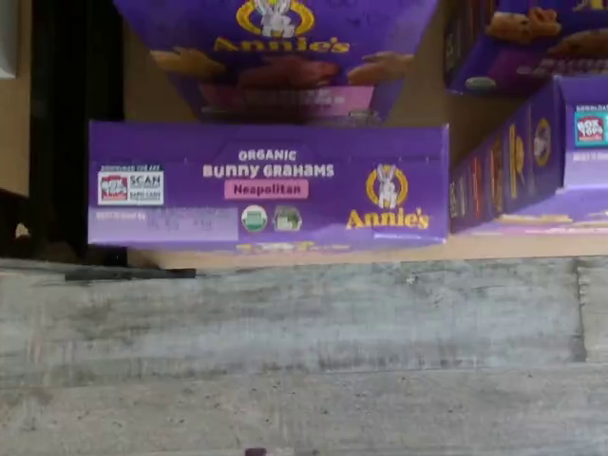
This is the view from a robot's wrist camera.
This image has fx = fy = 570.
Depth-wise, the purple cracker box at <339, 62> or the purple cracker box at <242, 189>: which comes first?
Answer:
purple cracker box at <242, 189>
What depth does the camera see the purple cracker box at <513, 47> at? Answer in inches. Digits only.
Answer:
13.3
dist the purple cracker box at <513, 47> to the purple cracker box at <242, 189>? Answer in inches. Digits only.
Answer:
8.3
